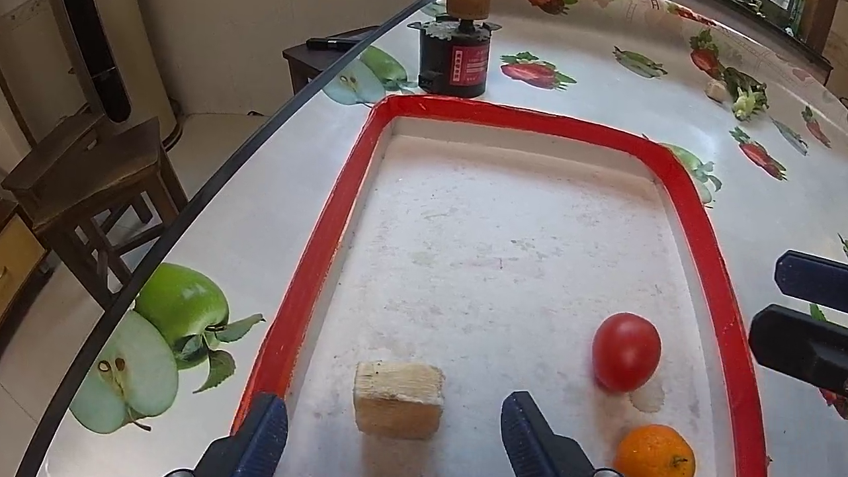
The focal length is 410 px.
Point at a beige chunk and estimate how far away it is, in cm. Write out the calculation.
Location: (397, 395)
Edge pixels: (353, 397), (442, 401)
Span in the image = √((442 - 353)² + (401 - 397)²) = 89 px
Real span ≈ 3.0 cm
Depth = focal length × real span / span in the image = 410 × 3.0 / 89 = 13.8 cm
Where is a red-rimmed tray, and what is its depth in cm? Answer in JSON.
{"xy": [341, 212], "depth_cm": 19.5}
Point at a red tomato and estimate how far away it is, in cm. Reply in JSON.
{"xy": [624, 353], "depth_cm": 14.0}
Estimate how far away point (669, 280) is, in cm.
19.2
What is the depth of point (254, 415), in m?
0.100
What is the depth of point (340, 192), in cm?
19.4
